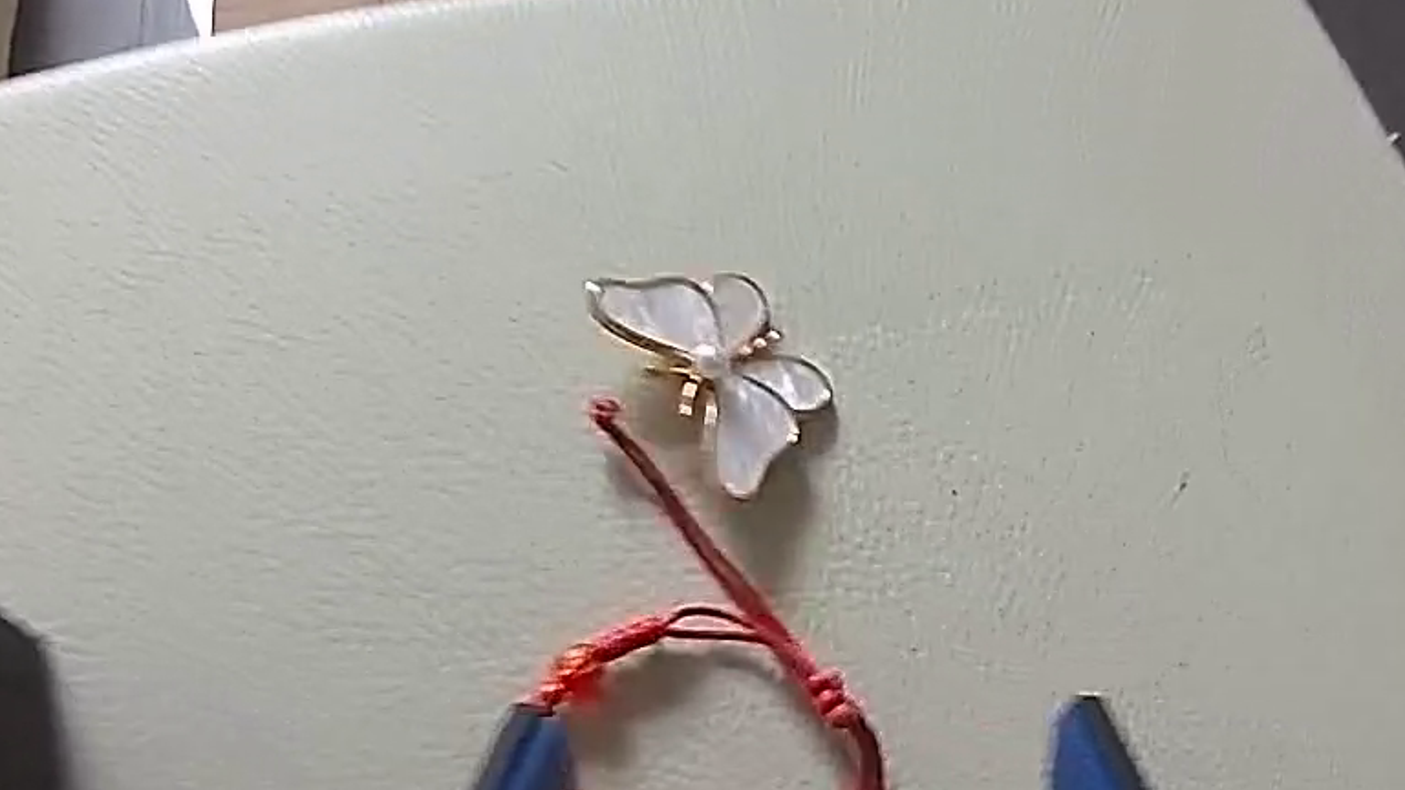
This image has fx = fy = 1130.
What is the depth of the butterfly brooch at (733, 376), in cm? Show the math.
Actual size ≈ 3.6 cm
Opposite edges: (656, 275), (789, 450)
Apparent size = √((789 - 656)² + (450 - 275)²) = 220 px
Depth = focal length · actual size / apparent size = 1130 · 3.6 / 220 = 18.5 cm
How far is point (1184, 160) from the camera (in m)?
0.225
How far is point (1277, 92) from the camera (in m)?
0.241
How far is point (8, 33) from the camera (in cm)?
52.7
